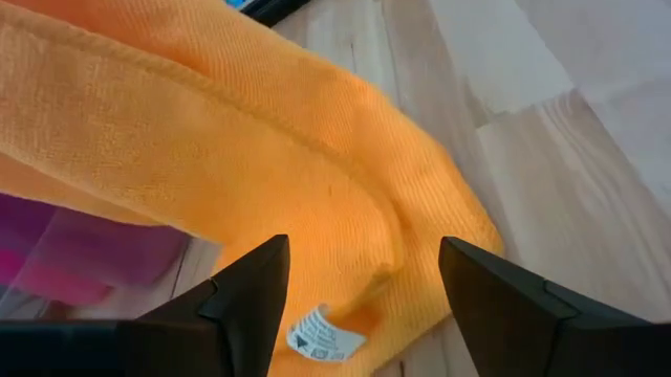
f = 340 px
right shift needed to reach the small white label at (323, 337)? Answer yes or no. no
